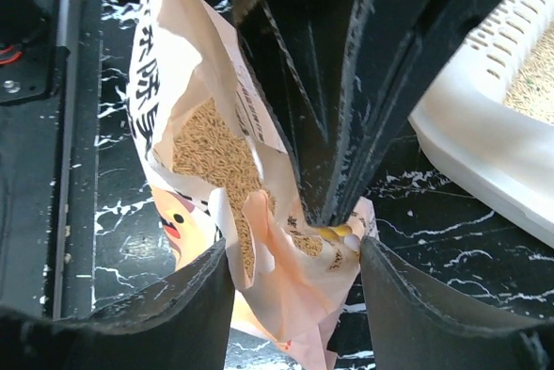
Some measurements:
<question>how far is the bag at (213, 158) in front of gripper along the direction its pointing
Use mm.</question>
<answer>14 millimeters more.</answer>
<question>lateral offset of the bag from the gripper fingers? Use mm.</question>
<answer>About 30 millimeters to the left, I think.</answer>
